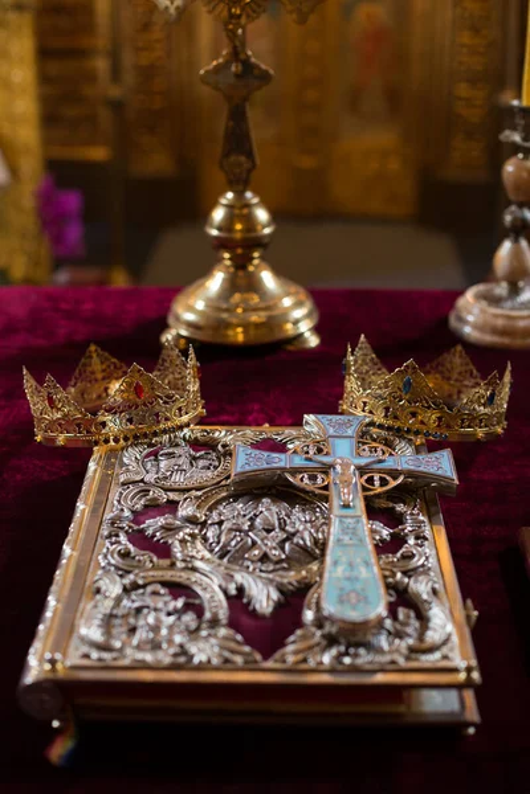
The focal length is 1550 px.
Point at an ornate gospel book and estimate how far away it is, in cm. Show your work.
Pixel: (259, 549)
Endpoints: (56, 577), (441, 529)
Size in the image = sqrt((441 - 56)**2 + (577 - 529)**2) = 388 px
Physical size ~ 27.1 cm
Distance from the camera = focal length * physical size / size in the image = 1550 * 27.1 / 388 = 108.3 cm
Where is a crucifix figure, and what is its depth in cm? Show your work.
Pixel: (349, 507)
Endpoints: (333, 417), (370, 626)
Size in the image = sqrt((370 - 333)**2 + (626 - 417)**2) = 212 px
Physical size ~ 15.9 cm
Distance from the camera = focal length * physical size / size in the image = 1550 * 15.9 / 212 = 116.2 cm
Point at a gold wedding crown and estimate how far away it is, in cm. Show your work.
Pixel: (115, 400)
Endpoints: (33, 413), (199, 388)
Size in the image = sqrt((199 - 33)**2 + (413 - 388)**2) = 168 px
Physical size ~ 13.7 cm
Distance from the camera = focal length * physical size / size in the image = 1550 * 13.7 / 168 = 126.4 cm
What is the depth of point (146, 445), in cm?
124.3
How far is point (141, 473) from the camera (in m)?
1.191
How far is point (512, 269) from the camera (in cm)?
152.3
